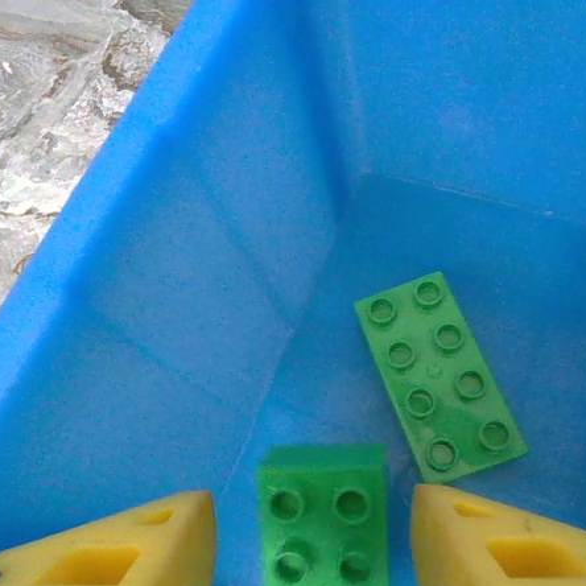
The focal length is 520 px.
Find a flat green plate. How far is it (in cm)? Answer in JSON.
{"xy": [441, 376], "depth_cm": 15.8}
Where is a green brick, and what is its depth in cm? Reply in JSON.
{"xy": [324, 543], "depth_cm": 10.4}
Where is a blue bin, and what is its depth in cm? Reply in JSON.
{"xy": [215, 263], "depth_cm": 13.0}
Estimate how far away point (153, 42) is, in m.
0.27
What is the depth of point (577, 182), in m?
0.17
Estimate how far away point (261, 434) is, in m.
0.18
